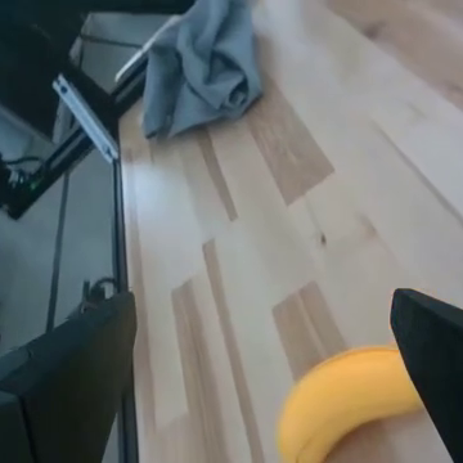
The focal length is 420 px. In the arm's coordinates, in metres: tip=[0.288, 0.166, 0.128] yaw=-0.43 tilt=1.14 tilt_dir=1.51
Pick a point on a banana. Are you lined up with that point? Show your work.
Banana: pixel (353, 394)
Spot straight below the gripper: (433, 418)
Error right in the image ≈ -0.027 m
Error up in the image ≈ 0.010 m
Image right, in the arm's axes = (cos(yaw), sin(yaw)) = (cos(-0.43), sin(-0.43)) = (0.909, -0.417)
Image up, in the arm's axes = (-sin(yaw), cos(yaw)) = (0.417, 0.909)
Move = error right × image right + error up × image up = -0.027 × (0.909, -0.417) + 0.010 × (0.417, 0.909) = (-0.020, 0.020) m
New position = tip + move = (0.288, 0.166) + (-0.020, 0.020) = (0.268, 0.186) m
Distance to move = √((-0.020)² + 0.020²) = 0.028 m
Lined up (within 0.02 m)? 0.028 ≥ 0.02, so no
